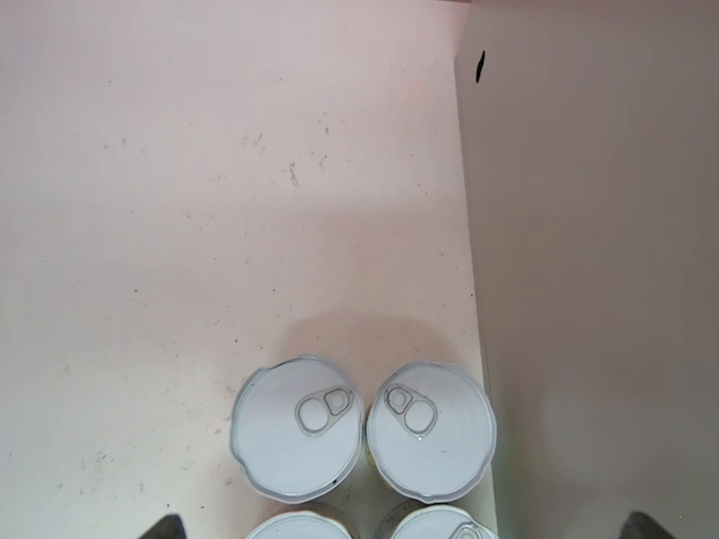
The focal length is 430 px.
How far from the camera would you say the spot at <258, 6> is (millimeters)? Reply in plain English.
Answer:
In this image, the depth of the spot at <258, 6> is roughly 446 millimeters.
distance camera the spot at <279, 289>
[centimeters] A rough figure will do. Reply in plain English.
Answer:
The range from the camera to the spot at <279, 289> is 34 centimeters.
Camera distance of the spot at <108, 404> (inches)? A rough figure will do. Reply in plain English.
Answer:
The distance from the camera to the spot at <108, 404> is 12 inches.
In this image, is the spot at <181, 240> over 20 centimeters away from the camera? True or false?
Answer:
true
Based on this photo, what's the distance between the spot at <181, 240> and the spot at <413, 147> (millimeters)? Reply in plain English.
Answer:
The distance of the spot at <181, 240> from the spot at <413, 147> is about 206 millimeters.
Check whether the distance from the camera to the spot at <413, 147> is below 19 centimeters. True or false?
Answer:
false
